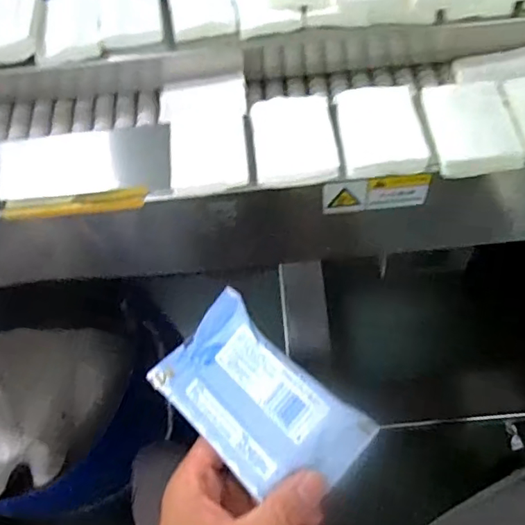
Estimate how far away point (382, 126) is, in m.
0.517
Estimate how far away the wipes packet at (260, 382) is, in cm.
35.1
